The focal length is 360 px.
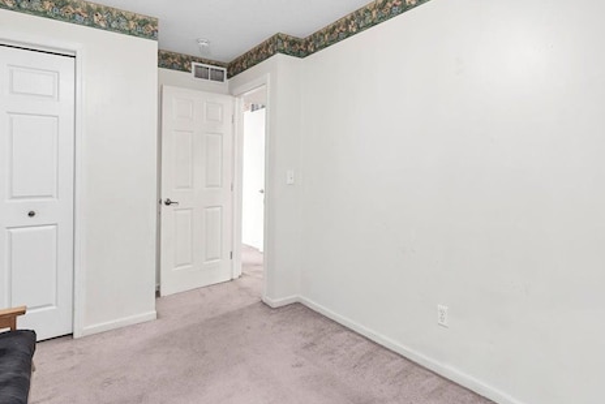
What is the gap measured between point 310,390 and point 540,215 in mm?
1505

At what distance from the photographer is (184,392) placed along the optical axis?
2.01 m

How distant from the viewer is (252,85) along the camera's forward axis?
3.46 meters

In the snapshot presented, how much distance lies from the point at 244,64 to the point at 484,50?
2.43 meters

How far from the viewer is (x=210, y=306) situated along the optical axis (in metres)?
3.27

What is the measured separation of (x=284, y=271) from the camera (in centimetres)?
330

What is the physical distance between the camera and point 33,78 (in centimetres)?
243

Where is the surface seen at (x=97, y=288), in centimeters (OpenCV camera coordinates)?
(-154, 64, 271)

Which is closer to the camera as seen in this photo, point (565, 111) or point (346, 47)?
point (565, 111)

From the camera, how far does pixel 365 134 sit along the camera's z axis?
2.64 meters

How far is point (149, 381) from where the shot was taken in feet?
6.95

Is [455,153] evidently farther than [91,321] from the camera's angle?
No

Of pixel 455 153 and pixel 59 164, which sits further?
pixel 59 164

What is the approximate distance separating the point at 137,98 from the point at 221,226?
162 cm

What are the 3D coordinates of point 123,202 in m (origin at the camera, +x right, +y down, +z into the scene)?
(-1.38, 0.00, 2.76)

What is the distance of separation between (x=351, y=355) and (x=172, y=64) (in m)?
3.16

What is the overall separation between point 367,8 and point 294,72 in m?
0.89

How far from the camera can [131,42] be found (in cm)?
270

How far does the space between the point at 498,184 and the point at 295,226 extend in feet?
6.07

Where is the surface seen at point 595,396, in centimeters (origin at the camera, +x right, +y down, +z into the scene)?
(126, 83, 158)

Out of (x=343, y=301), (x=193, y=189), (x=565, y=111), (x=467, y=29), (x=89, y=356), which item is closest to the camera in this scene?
(x=565, y=111)

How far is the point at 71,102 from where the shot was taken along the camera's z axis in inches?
101

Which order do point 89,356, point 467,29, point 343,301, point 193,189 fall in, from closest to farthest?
point 467,29 → point 89,356 → point 343,301 → point 193,189
